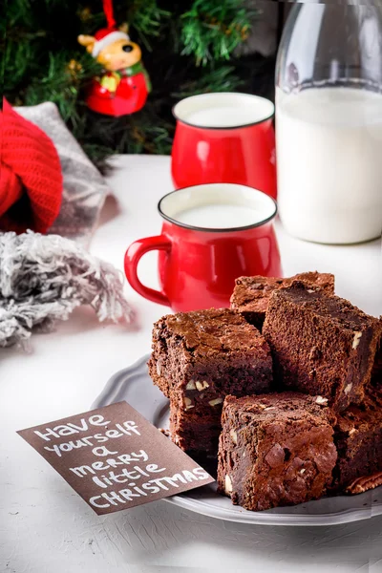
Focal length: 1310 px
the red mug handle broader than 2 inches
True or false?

False

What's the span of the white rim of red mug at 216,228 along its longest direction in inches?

3.1 inches

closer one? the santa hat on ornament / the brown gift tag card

The brown gift tag card

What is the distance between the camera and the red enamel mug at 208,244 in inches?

33.8 inches

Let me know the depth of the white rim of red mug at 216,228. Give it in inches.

33.5 inches

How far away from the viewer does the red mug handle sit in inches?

34.4 inches

